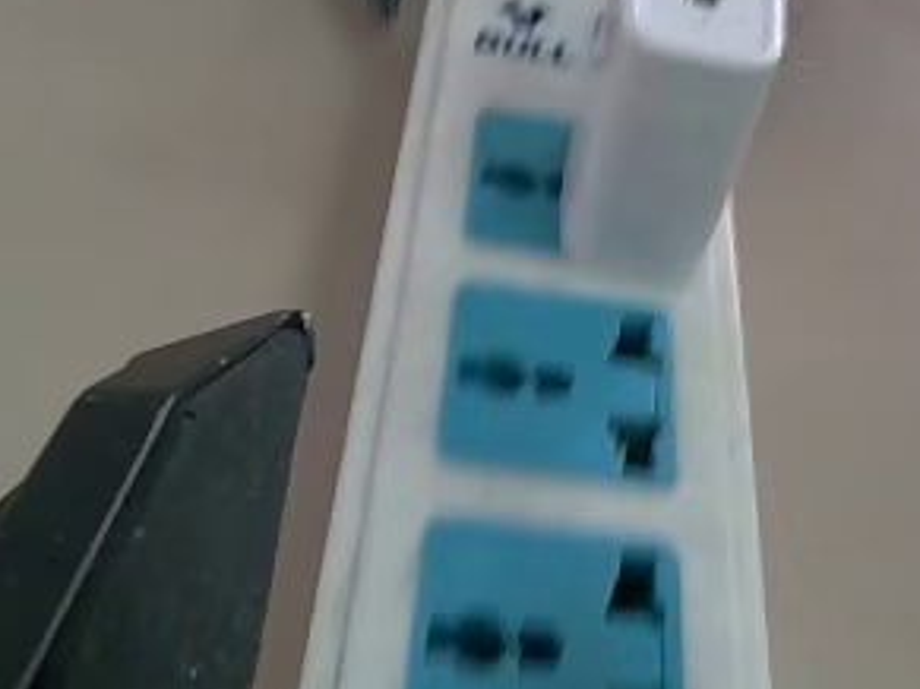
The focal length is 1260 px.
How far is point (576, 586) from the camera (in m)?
0.162
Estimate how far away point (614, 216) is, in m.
0.193
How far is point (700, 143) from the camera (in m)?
0.181
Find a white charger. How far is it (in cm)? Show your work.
Position in the image: (687, 52)
Edge pixels: (596, 69), (759, 111)
Apparent span = √((759 - 596)² + (111 - 69)²) = 168 px
Actual span ≈ 2.4 cm
Distance from the camera = focal length × actual span / apparent span = 1260 × 2.4 / 168 = 18.0 cm
